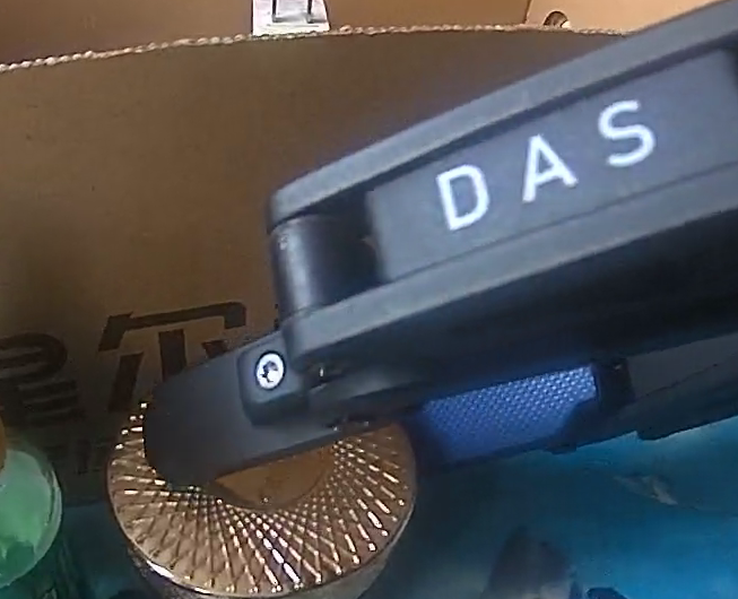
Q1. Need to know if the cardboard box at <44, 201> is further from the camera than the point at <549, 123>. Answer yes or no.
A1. Yes

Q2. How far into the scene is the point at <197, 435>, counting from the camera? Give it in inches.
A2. 5.5 inches

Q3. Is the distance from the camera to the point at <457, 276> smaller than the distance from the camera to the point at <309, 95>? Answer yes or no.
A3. Yes

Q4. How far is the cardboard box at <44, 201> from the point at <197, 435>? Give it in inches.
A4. 1.9 inches

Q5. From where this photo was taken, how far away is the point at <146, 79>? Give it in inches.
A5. 5.1 inches

